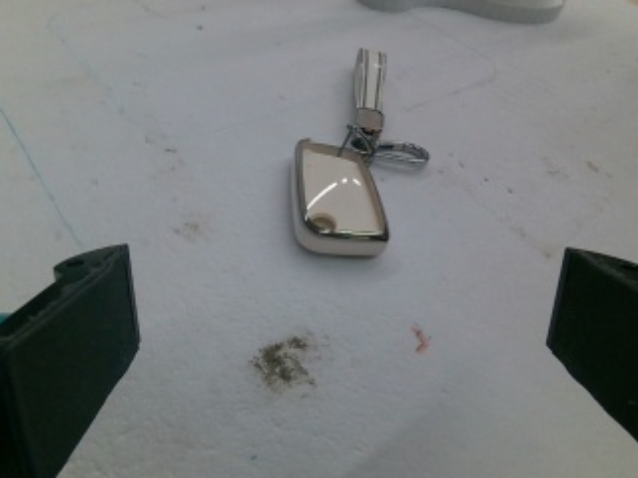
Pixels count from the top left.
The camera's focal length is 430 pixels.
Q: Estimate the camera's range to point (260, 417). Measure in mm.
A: Close to 143 mm.
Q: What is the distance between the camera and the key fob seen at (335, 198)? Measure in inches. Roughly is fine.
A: Somewhere near 8 in.
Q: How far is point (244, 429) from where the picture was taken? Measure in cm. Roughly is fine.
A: Roughly 14 cm.
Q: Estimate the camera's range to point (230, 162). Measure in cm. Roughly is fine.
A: Approximately 22 cm.
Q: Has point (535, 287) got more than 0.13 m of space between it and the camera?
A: yes
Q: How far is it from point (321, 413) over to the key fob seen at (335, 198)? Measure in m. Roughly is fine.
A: Roughly 0.09 m.
